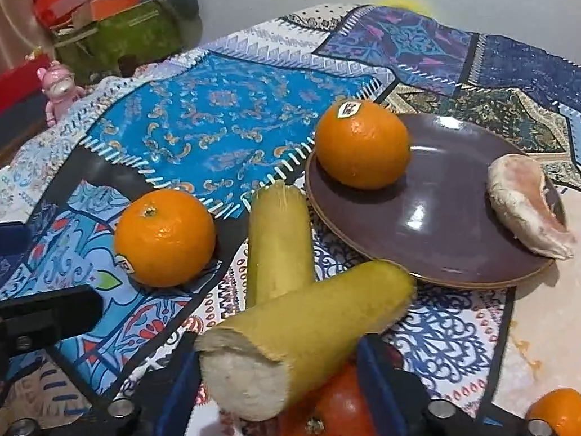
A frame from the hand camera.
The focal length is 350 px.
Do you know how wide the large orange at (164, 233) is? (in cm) 5.4
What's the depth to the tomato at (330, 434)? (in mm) 110
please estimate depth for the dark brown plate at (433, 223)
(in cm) 21.0
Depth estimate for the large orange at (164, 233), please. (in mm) 182
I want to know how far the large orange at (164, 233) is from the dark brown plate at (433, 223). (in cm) 16.5
